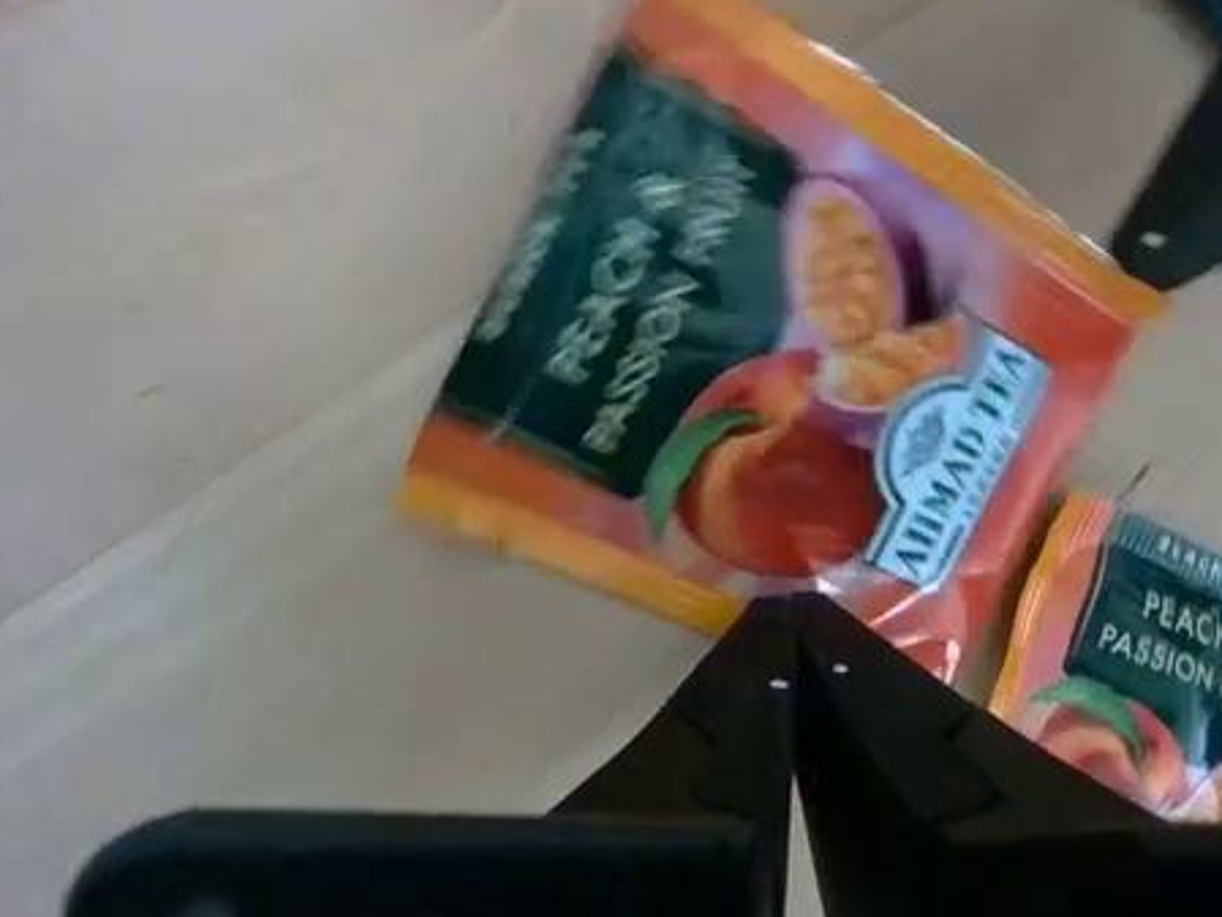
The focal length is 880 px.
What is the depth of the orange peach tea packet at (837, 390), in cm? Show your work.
Real size ~ 7.1 cm
Endpoints: (528, 222), (1040, 500)
Size in pixels = sqrt((1040 - 528)**2 + (500 - 222)**2) = 583 px
Distance = focal length * real size / size in pixels = 880 * 7.1 / 583 = 10.7 cm
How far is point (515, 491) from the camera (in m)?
0.093
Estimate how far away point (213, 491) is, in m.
0.085
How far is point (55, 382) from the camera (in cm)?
8.0
